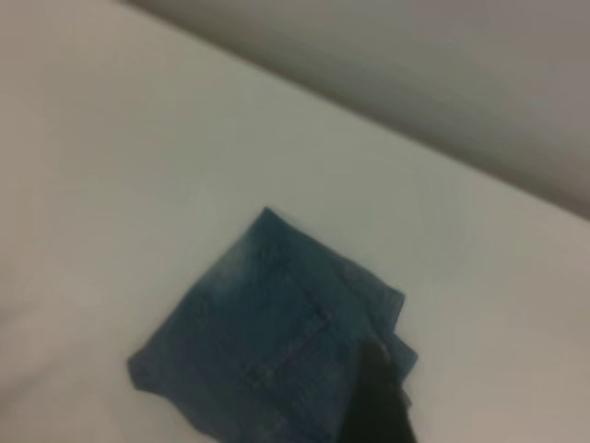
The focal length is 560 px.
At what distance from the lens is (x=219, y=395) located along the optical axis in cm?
59.3

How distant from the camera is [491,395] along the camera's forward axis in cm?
60.3

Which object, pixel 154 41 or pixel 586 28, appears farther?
pixel 154 41

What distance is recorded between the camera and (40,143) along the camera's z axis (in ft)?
2.440

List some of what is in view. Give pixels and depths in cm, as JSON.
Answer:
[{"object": "pants", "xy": [267, 351], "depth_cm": 61.5}]

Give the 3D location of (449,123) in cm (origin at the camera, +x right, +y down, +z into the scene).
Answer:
(22.2, -14.4, 78.4)

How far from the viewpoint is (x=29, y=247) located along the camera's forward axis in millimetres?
677

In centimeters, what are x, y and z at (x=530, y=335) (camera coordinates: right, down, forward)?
(26.9, 12.2, 63.2)

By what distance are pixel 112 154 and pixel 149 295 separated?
20.6cm

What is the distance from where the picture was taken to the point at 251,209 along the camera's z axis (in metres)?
0.700

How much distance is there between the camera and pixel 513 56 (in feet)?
2.166

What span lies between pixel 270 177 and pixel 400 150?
6.94 inches

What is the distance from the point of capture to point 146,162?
730mm

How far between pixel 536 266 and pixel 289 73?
17.47 inches

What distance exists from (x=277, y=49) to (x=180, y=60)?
0.144m

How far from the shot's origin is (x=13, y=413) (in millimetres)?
592
